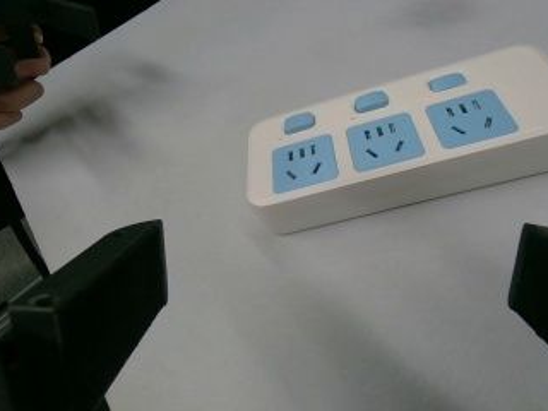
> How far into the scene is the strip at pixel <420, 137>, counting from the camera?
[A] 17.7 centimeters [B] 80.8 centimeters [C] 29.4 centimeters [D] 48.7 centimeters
[A] 17.7 centimeters
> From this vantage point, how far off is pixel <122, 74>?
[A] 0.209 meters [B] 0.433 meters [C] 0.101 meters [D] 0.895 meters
[B] 0.433 meters
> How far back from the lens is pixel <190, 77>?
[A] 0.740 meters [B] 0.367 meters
[B] 0.367 meters
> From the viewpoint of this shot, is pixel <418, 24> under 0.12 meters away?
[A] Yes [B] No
[B] No
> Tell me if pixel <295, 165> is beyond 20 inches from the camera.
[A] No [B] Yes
[A] No
